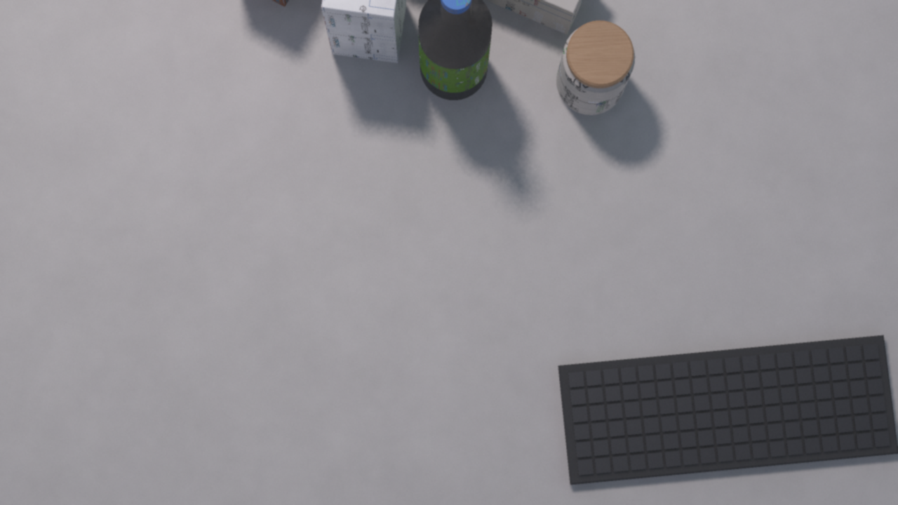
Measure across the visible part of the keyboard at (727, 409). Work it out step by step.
Physical span ~ 12.8 cm
Edges: (722, 350), (733, 468)
Span in the image = sqrt((733 - 722)**2 + (468 - 350)**2) = 119 px
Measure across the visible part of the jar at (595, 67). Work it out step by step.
Physical span ~ 7.5 cm
Edges: (562, 53), (627, 81)
Span in the image = sqrt((627 - 562)**2 + (81 - 53)**2) = 71 px
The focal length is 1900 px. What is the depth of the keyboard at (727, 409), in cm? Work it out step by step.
Depth = focal length * physical span / span in the image = 1900 * 12.8 / 119 = 204.4 cm
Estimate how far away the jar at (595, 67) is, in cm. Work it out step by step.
Depth = focal length * physical span / span in the image = 1900 * 7.5 / 71 = 200.7 cm
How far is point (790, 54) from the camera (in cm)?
213.1
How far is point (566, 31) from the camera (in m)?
2.119
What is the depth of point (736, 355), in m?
2.070
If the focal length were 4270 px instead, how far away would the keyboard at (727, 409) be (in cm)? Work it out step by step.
Depth = focal length * physical span / span in the image = 4270 * 12.8 / 119 = 459.3 cm
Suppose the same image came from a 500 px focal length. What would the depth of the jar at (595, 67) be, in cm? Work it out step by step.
Depth = focal length * physical span / span in the image = 500 * 7.5 / 71 = 52.8 cm
